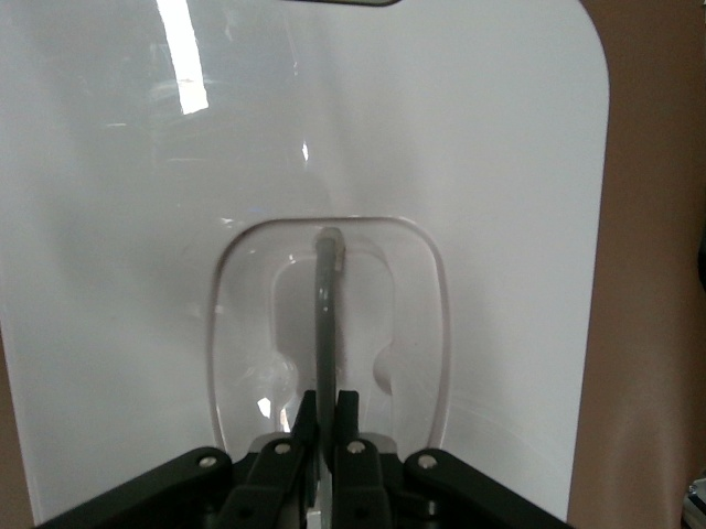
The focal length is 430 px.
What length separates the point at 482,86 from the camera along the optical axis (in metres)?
0.197

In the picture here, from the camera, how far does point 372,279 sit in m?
0.184

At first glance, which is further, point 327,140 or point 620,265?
point 620,265

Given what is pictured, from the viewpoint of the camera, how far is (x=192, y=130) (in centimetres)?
17.3

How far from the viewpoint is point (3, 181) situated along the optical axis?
164mm

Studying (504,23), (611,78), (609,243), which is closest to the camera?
(504,23)

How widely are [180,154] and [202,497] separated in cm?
12.8

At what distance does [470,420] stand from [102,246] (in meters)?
0.179

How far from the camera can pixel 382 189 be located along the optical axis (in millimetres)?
188

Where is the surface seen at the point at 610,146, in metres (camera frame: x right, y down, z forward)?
(0.226, -0.110, 0.378)

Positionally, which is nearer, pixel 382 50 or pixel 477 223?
pixel 382 50

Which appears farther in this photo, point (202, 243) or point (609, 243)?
point (609, 243)

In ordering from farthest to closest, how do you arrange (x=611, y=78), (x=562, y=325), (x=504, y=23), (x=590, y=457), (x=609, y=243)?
1. (x=590, y=457)
2. (x=609, y=243)
3. (x=611, y=78)
4. (x=562, y=325)
5. (x=504, y=23)

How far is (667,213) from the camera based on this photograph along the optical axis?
396mm

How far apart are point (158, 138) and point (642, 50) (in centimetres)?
39.6

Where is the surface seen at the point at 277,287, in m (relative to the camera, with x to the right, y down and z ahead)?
(-0.031, 0.007, 0.167)

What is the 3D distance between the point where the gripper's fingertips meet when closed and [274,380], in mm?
29

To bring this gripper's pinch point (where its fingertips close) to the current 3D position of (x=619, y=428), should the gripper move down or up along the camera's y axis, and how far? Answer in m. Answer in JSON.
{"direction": "down", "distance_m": 0.108}

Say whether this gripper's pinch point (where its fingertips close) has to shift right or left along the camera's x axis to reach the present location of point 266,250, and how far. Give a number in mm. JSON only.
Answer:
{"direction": "left", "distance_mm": 26}

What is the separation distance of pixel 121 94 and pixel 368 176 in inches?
4.07

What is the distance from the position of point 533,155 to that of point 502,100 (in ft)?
0.100

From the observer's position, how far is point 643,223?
0.397 meters

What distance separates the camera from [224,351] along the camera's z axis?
0.173 meters

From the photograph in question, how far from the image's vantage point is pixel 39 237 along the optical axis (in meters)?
0.167

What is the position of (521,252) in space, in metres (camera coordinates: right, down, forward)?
(0.081, -0.008, 0.209)

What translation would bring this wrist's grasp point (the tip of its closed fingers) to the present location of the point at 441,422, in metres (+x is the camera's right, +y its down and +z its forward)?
(0.049, 0.008, 0.031)

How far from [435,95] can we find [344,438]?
0.148 m
